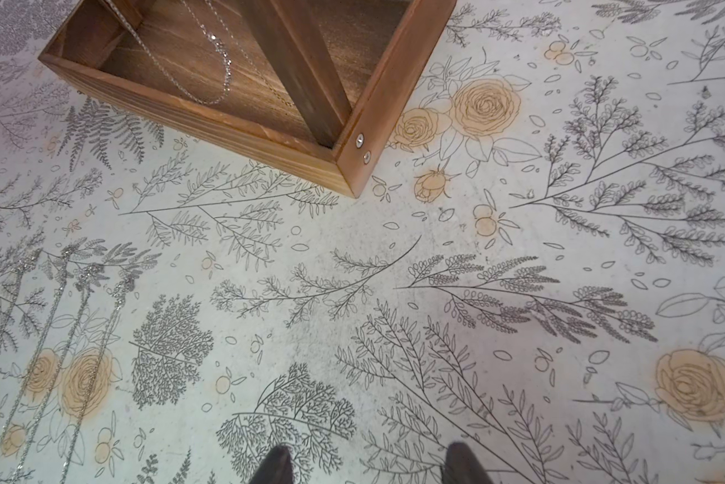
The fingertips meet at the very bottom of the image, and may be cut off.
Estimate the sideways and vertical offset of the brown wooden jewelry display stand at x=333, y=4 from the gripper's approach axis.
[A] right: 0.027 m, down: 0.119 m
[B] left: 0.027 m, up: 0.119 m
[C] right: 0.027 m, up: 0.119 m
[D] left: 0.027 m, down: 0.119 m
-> B
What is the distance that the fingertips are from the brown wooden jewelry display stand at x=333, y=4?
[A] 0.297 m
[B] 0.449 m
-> A
